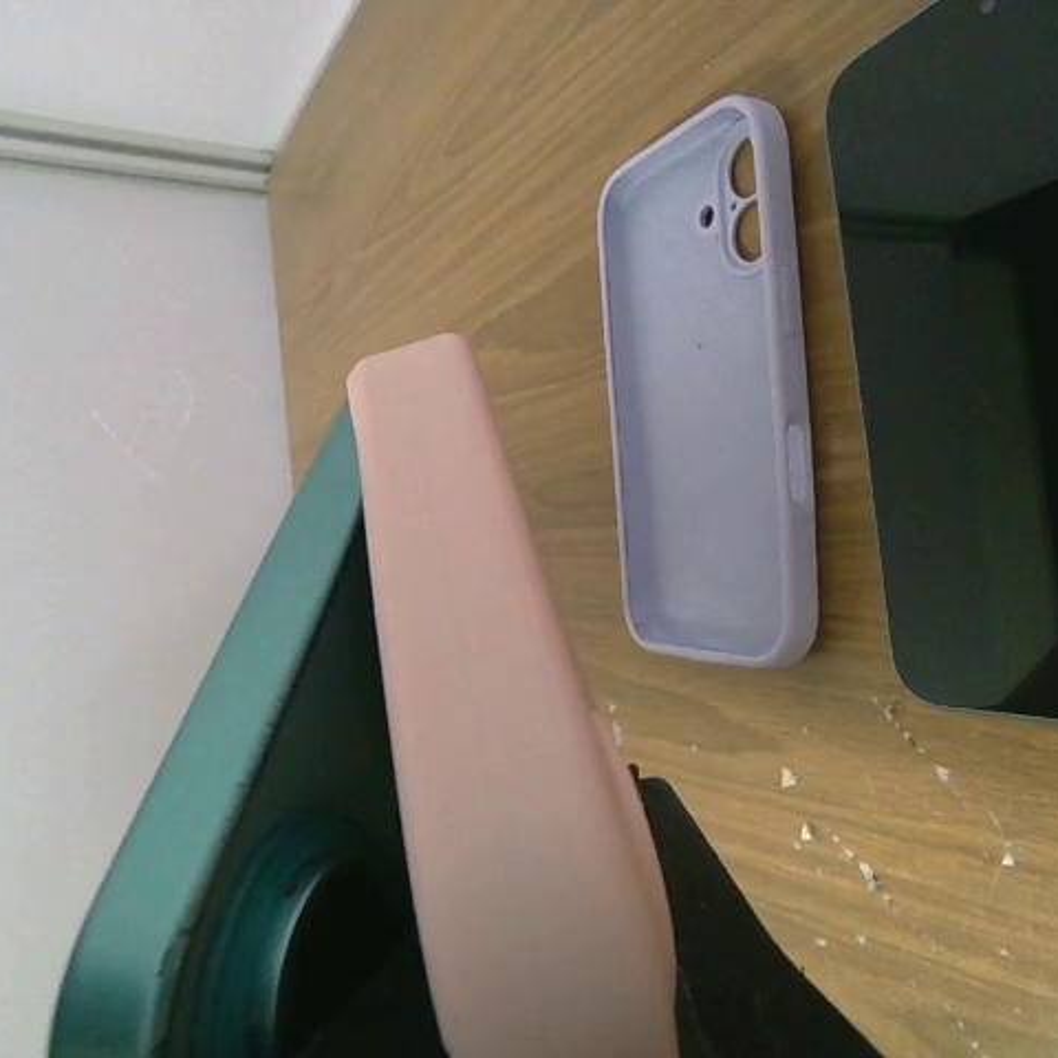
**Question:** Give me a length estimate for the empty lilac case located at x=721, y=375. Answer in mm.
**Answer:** ~152 mm.

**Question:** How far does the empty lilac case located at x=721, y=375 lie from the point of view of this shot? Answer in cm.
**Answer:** ~24.4 cm.

